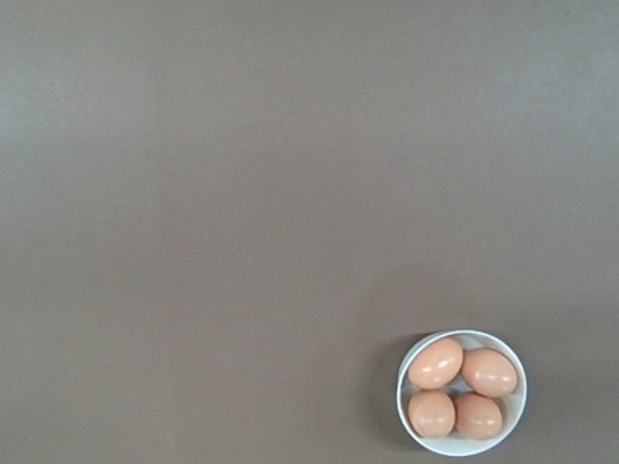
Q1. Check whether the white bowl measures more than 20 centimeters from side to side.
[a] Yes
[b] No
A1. b

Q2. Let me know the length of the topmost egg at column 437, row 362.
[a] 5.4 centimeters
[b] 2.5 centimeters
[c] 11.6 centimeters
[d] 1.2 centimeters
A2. a

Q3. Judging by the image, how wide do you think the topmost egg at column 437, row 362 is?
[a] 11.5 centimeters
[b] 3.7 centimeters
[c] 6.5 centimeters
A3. b

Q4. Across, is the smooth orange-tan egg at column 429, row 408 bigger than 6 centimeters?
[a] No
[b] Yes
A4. a

